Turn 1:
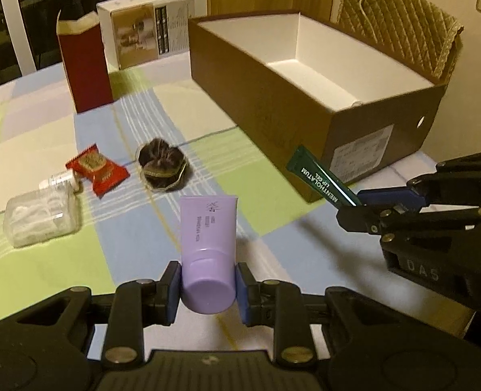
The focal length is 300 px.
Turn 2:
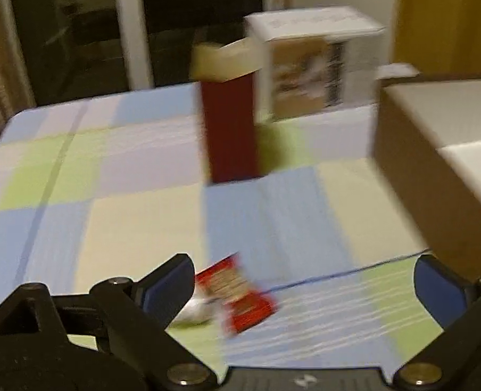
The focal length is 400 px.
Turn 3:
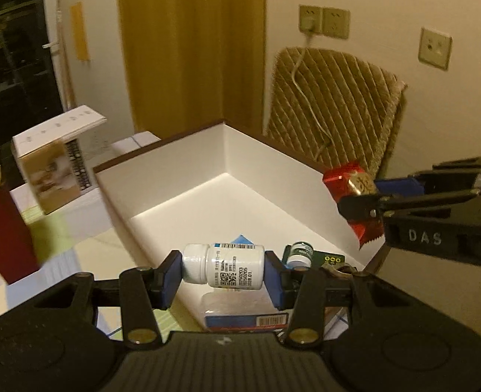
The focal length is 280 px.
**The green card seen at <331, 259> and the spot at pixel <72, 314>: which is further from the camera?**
The green card seen at <331, 259> is further.

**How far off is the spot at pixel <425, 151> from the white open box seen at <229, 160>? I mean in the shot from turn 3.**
That's roughly 54.5 cm.

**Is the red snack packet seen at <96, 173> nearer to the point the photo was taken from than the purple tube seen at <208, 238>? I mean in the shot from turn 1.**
No

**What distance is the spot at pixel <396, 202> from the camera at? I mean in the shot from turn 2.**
The spot at pixel <396, 202> sits about 44.0 cm away.

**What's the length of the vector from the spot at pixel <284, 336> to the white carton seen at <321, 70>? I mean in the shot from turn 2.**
38.7 cm

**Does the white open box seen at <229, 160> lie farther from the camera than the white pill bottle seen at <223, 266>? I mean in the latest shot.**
Yes

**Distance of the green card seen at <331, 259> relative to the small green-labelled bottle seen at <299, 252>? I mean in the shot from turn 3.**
Just about 5.8 cm.

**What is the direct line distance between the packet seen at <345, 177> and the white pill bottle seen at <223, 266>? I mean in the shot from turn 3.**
Approximately 12.2 cm.

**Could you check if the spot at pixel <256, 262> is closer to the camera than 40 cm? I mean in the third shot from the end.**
Yes

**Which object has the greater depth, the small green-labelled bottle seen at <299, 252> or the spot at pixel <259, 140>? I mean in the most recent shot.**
Farther: the spot at pixel <259, 140>

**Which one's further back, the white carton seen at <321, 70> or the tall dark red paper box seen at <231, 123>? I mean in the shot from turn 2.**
My answer is the white carton.

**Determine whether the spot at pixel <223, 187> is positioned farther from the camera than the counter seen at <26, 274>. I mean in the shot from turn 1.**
Yes

